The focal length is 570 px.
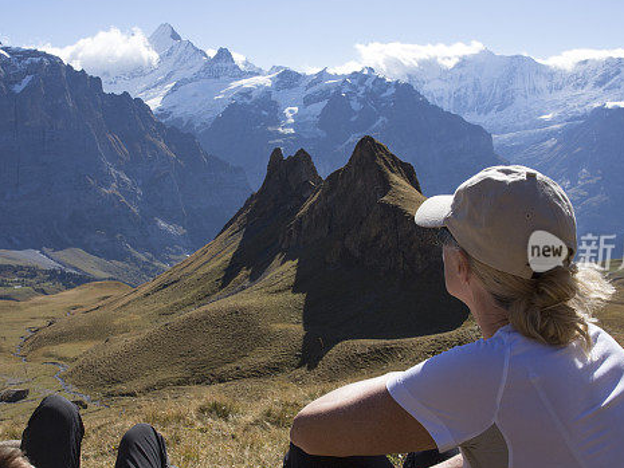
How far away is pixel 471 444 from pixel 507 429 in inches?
9.0

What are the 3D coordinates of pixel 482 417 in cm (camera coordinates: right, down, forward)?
(71, 77, 236)

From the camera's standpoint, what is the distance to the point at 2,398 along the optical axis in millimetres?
73799

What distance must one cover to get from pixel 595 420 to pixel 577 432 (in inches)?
3.3

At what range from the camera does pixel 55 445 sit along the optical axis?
5.44m

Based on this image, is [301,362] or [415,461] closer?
[415,461]

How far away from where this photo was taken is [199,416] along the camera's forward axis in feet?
36.7

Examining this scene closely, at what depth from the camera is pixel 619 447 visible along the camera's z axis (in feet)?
7.55

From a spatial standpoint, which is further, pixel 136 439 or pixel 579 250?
pixel 136 439

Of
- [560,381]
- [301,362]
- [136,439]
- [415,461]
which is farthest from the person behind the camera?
[301,362]

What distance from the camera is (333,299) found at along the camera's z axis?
72.8 metres

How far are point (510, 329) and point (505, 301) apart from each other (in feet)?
0.85

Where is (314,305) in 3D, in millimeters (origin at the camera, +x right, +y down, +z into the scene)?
(298, 9316, 72812)

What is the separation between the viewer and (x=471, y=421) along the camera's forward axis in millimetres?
2377

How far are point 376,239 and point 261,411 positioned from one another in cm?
6572

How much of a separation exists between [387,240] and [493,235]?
71.8 metres

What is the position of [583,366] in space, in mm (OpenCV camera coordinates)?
(1116, 553, 2366)

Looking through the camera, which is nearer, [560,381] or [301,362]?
[560,381]

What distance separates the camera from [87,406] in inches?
2344

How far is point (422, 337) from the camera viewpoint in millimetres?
56796

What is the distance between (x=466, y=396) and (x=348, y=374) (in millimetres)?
52383

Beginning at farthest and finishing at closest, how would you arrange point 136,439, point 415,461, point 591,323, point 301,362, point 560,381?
point 301,362, point 136,439, point 415,461, point 591,323, point 560,381

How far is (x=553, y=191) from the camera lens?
2.71 m
